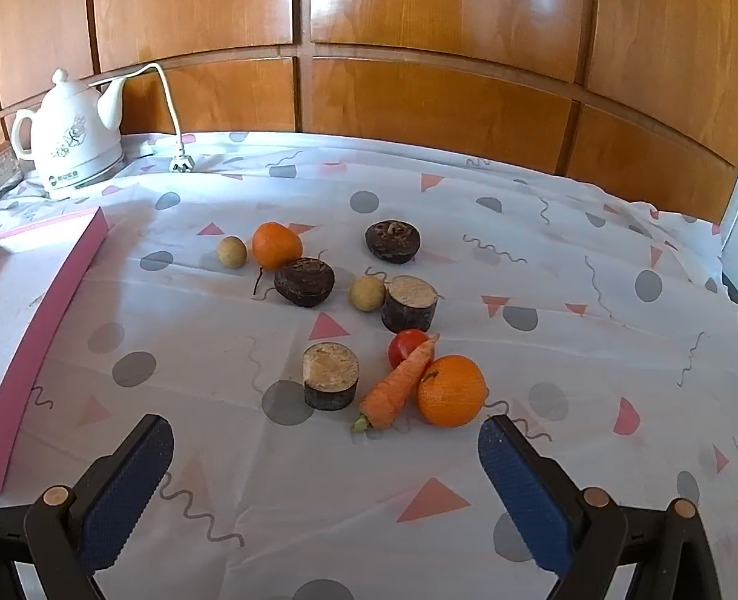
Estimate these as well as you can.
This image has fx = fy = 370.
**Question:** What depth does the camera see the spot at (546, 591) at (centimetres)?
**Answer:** About 12.3 centimetres.

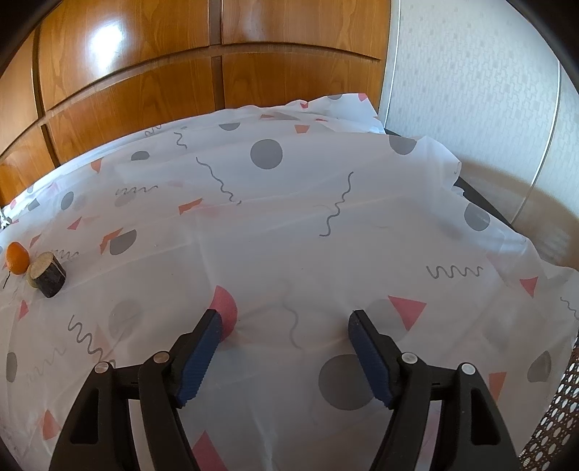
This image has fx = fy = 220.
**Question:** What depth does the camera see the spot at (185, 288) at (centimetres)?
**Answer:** About 12.9 centimetres.

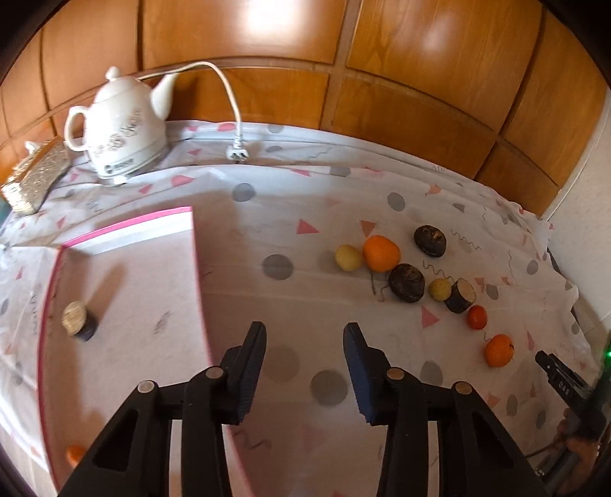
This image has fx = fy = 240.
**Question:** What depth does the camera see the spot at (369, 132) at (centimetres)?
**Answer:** About 37.8 centimetres.

